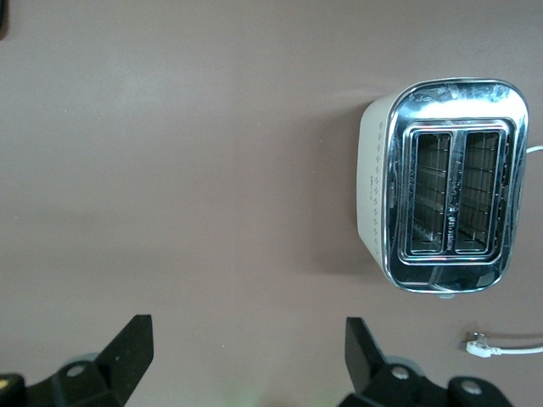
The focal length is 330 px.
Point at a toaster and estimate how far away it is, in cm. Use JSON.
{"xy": [439, 167], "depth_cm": 39.4}
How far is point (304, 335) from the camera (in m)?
0.618
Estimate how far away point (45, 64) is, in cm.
54.1
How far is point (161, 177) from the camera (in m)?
0.570
